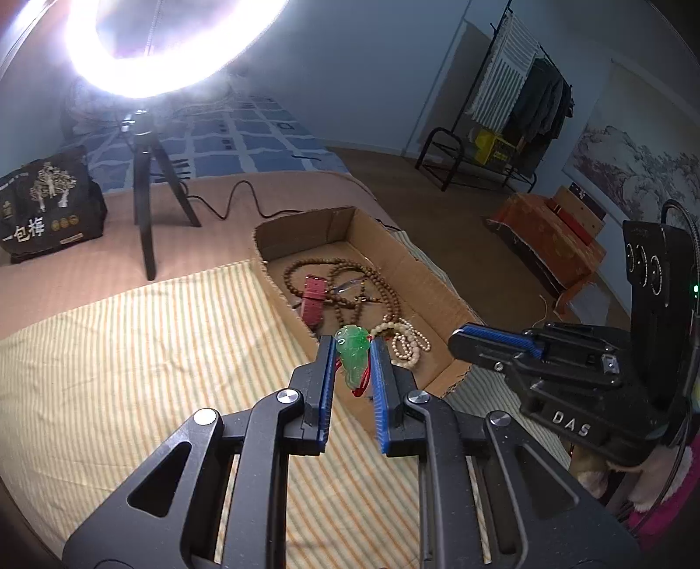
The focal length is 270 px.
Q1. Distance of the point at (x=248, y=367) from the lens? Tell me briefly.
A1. The point at (x=248, y=367) lies at roughly 239 millimeters from the camera.

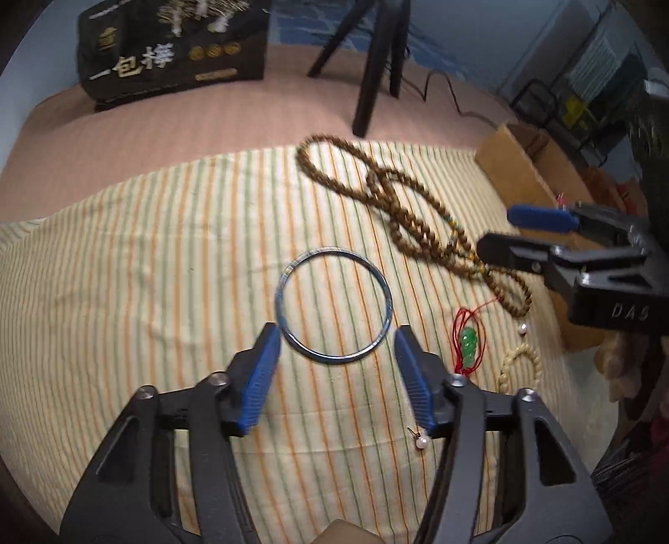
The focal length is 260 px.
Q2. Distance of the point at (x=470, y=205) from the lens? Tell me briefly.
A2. The point at (x=470, y=205) lies at roughly 215 millimeters from the camera.

